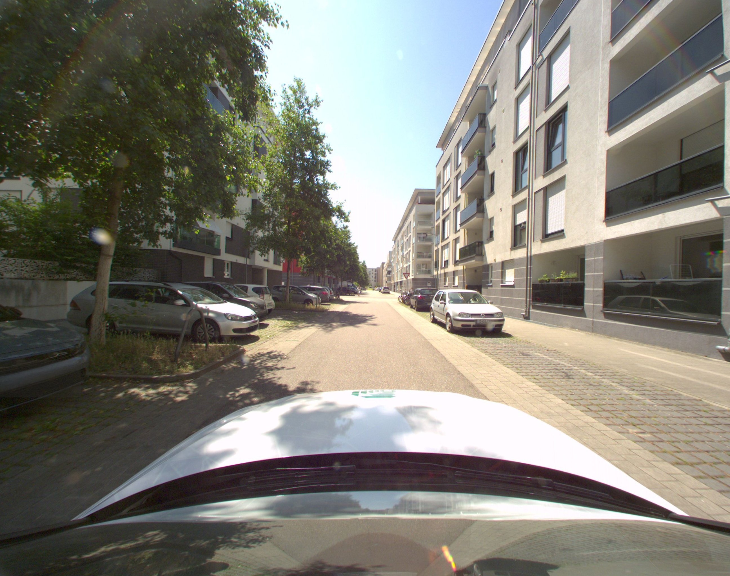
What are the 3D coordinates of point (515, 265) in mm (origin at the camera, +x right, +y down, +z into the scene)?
(7474, -1071, 14004)

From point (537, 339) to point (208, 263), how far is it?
1876cm

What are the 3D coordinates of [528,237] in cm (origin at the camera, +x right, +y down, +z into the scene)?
(739, -226, 1272)

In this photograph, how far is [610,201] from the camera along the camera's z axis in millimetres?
8577

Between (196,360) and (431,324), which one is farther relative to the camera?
(431,324)

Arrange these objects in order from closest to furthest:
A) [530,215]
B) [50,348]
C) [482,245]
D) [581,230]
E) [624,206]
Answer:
[50,348]
[624,206]
[581,230]
[530,215]
[482,245]

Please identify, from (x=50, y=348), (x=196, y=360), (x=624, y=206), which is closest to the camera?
(x=50, y=348)

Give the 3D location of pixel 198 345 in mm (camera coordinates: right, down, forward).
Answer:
(-3814, 1303, 6054)

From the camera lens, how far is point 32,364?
9.79 feet

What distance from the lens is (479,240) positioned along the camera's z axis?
21.4 m

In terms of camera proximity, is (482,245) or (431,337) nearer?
(431,337)

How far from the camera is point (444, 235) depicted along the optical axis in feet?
95.9

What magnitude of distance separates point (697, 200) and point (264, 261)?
26.2 meters

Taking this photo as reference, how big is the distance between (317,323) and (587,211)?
10.7 metres

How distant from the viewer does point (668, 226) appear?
7027mm

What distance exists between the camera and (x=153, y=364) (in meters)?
4.69

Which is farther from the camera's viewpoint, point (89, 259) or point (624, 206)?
point (89, 259)

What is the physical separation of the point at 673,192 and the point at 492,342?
7.20 metres

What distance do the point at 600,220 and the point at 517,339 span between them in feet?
16.4

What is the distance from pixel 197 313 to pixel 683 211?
473 inches

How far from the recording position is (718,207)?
19.2ft

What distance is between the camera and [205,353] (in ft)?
17.2

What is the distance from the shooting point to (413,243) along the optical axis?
1907 inches
